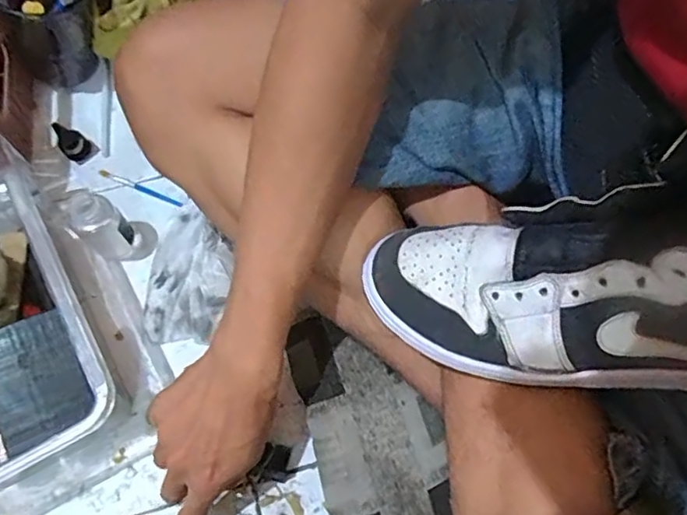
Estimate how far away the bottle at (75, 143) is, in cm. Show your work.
Opposite edges: (51, 123), (94, 156)
Physical size across the view ≈ 5.4 cm
Apparent size = √((94 - 51)² + (156 - 123)²) = 54 px
Focal length ≈ 570 px
Distance from the camera = focal length × physical size / apparent size = 570 × 5.4 / 54 = 57.0 cm
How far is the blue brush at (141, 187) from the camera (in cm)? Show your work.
Opposite edges: (99, 171), (183, 205)
Physical size across the view ≈ 8.9 cm
Apparent size = √((183 - 99)² + (205 - 171)²) = 91 px
Distance from the camera = focal length × physical size / apparent size = 570 × 8.9 / 91 = 55.7 cm
